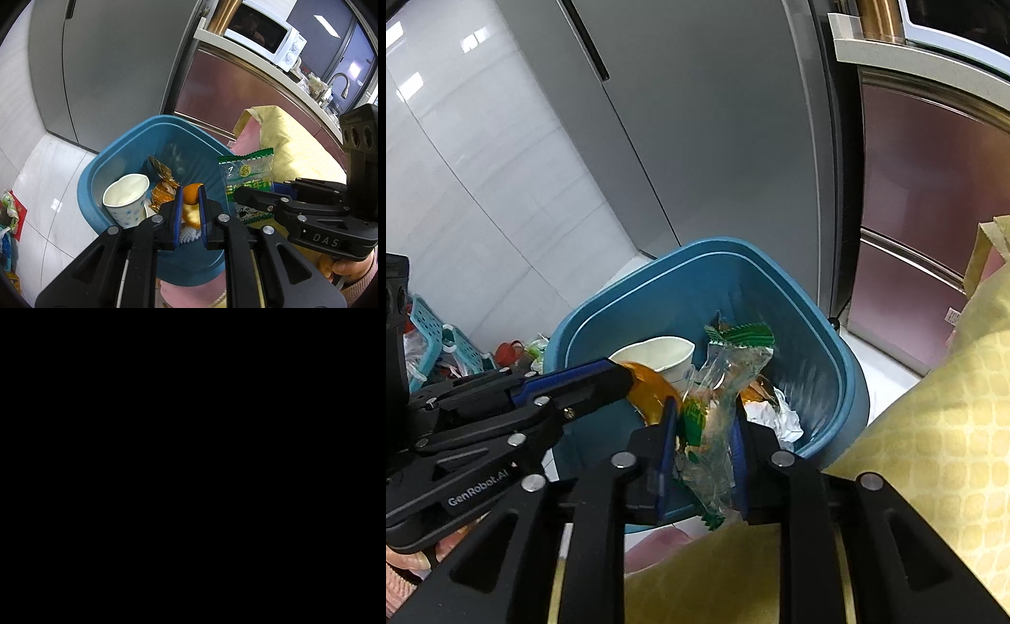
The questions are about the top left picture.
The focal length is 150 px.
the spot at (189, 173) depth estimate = 11 inches
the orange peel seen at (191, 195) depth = 5 inches
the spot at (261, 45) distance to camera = 19 inches
